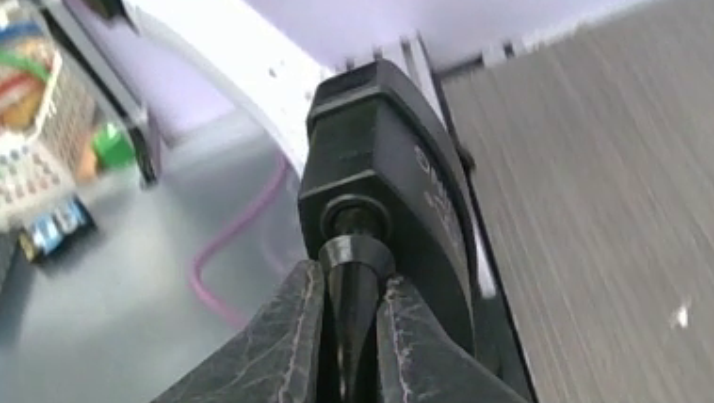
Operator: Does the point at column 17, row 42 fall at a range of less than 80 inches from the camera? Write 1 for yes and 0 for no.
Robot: 1
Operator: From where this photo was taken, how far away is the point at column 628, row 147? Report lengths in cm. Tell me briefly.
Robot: From the viewpoint of this photo, the point at column 628, row 147 is 61.0 centimetres away.
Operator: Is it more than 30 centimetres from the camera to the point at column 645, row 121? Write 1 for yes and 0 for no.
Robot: 1
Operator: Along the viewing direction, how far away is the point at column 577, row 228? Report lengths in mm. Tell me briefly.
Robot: The estimated depth of the point at column 577, row 228 from the camera is 577 millimetres.
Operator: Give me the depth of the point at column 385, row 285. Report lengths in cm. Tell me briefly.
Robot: The point at column 385, row 285 has a depth from the camera of 13.6 centimetres.
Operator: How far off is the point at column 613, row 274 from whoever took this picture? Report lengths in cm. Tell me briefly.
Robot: The point at column 613, row 274 is at a depth of 54.0 centimetres.
